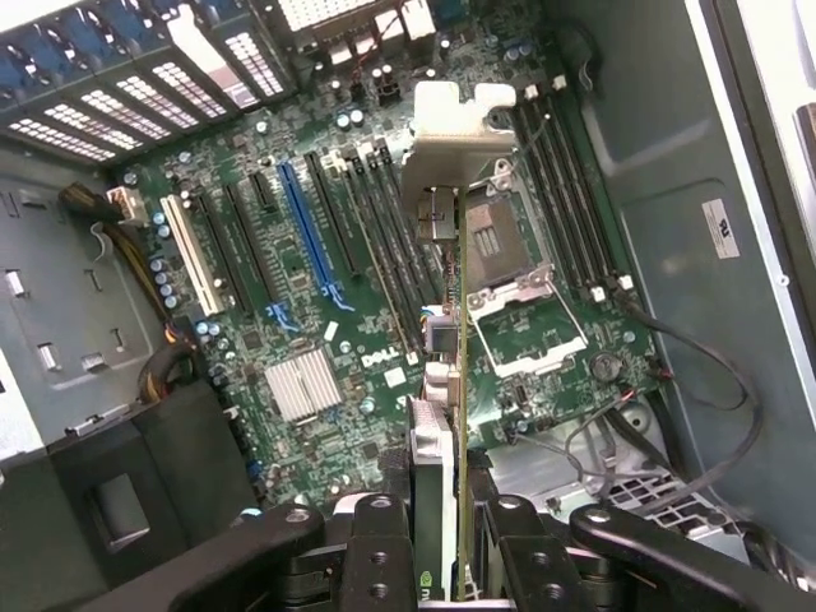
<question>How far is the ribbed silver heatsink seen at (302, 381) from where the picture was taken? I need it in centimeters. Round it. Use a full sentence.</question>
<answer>The ribbed silver heatsink seen at (302, 381) appears at a camera distance of 35 cm.</answer>
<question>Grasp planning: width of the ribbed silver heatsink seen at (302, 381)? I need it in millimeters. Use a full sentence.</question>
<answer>The physical width of the ribbed silver heatsink seen at (302, 381) comes out to 42 mm.</answer>
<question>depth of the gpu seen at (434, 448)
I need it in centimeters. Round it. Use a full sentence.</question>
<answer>In camera coordinates, the gpu seen at (434, 448) has a depth of 14 cm.</answer>
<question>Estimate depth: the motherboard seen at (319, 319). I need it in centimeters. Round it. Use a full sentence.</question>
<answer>The z-distance from the camera to the motherboard seen at (319, 319) is 36 cm.</answer>
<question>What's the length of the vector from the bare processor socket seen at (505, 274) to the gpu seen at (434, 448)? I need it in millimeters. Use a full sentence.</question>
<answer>distance from the bare processor socket seen at (505, 274) to the gpu seen at (434, 448) is roughly 238 mm</answer>
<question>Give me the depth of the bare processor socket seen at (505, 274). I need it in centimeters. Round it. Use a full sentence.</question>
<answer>The bare processor socket seen at (505, 274) lies at roughly 36 cm from the camera.</answer>
